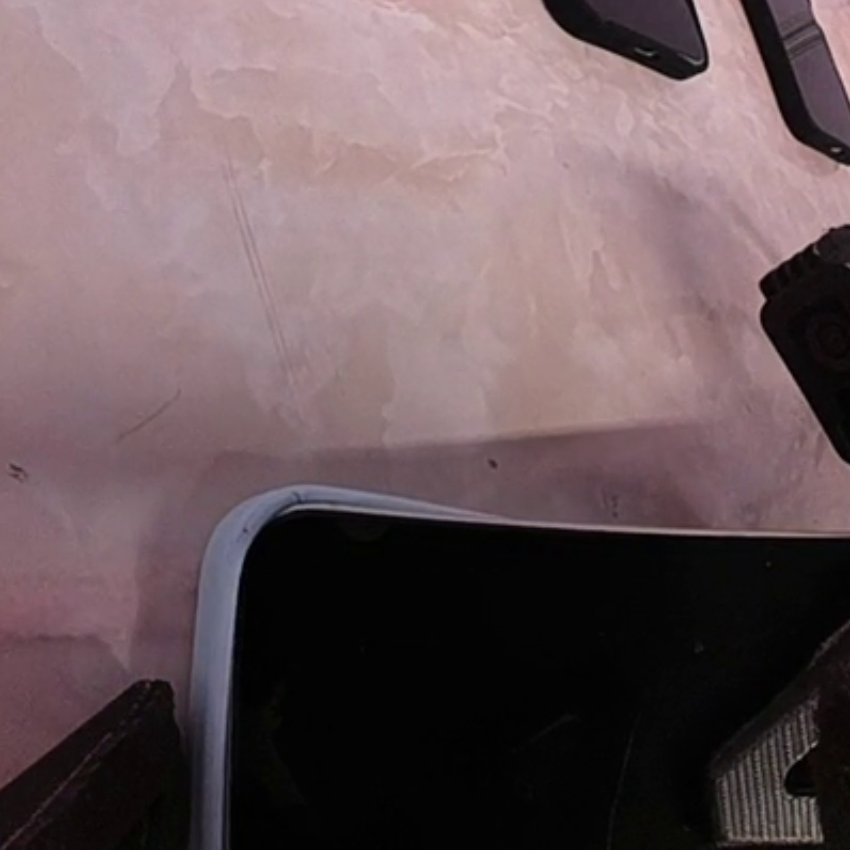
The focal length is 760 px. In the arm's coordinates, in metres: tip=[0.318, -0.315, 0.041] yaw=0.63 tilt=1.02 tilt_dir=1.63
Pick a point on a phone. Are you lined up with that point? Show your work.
Phone: pixel (808, 84)
Where the gripper would land if it went straight down: (438, 717)
Offset right in the image ~ 0.213 m
Offset up in the image ~ 0.237 m
Image right, in the arm's axes = (cos(yaw), sin(yaw)) = (cos(0.63), sin(0.63)) = (0.808, 0.589)
Image up, in the arm's axes = (-sin(yaw), cos(yaw)) = (-0.589, 0.808)
Move = offset right * image right + offset up * image up = 0.213 * (0.808, 0.589) + 0.237 * (-0.589, 0.808) = (0.033, 0.317) m
Target = tip + move = (0.318, -0.315) + (0.033, 0.317) = (0.351, 0.002) m
Distance to move = sqrt(0.033**2 + 0.317**2) = 0.319 m
Lined up (within 0.02 m)? 0.319 >= 0.02, so no
